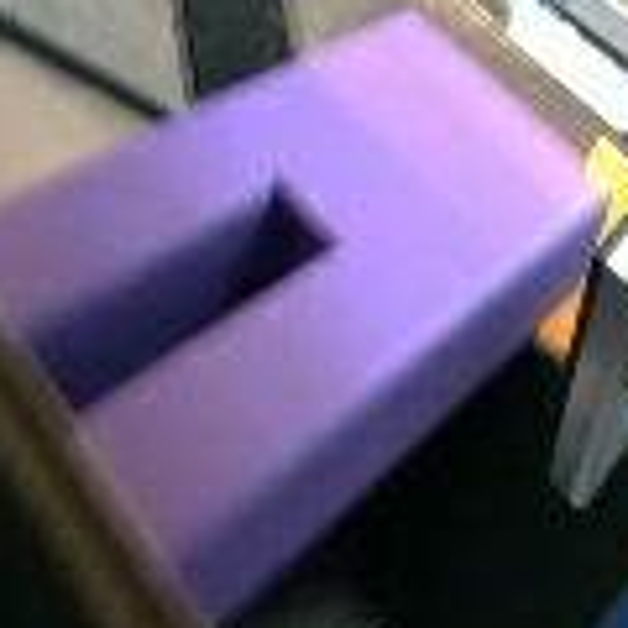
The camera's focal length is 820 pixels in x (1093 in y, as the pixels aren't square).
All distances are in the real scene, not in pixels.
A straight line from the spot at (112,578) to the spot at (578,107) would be 58.6 centimeters long.
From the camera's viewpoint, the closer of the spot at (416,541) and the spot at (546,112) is the spot at (416,541).
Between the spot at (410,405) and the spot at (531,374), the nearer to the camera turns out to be the spot at (410,405).
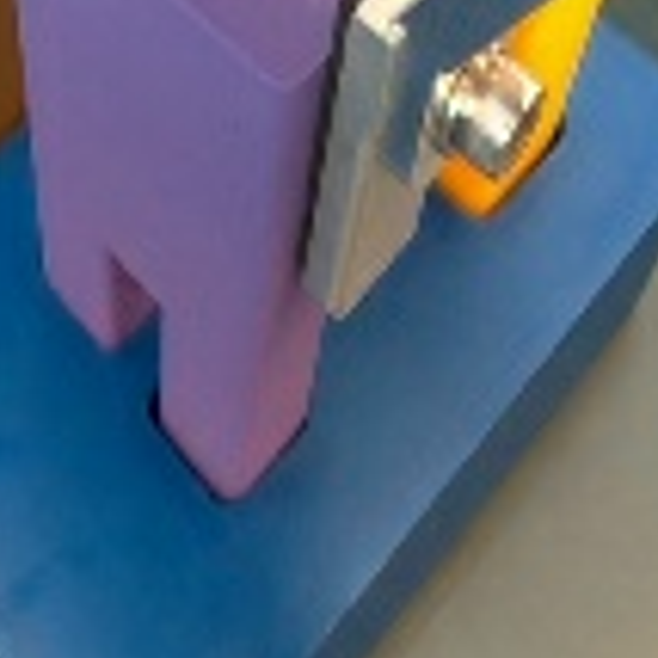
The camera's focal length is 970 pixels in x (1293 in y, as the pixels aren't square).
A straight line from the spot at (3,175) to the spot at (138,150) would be 6.7 centimeters long.
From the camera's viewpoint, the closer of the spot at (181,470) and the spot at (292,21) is the spot at (292,21).
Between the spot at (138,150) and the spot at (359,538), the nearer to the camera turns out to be the spot at (138,150).
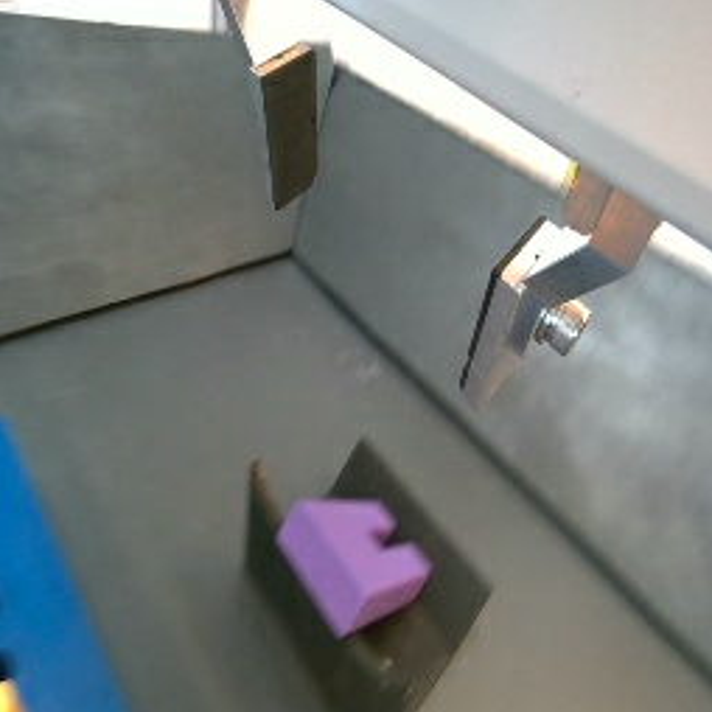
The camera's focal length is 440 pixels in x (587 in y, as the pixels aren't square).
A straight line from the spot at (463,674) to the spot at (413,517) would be 7.8 centimeters long.
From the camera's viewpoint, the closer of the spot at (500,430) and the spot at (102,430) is the spot at (102,430).
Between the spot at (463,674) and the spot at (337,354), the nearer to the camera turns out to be the spot at (463,674).
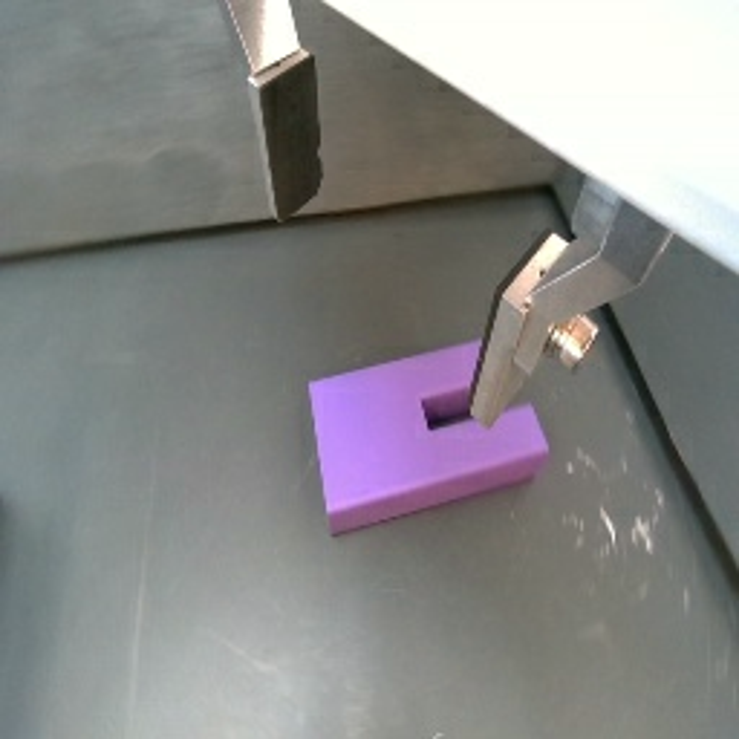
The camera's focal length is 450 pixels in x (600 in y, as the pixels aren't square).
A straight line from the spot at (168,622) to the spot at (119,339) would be 12.8 centimeters long.
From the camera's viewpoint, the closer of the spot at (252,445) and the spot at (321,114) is the spot at (252,445).
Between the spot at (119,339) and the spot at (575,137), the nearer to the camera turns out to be the spot at (575,137).
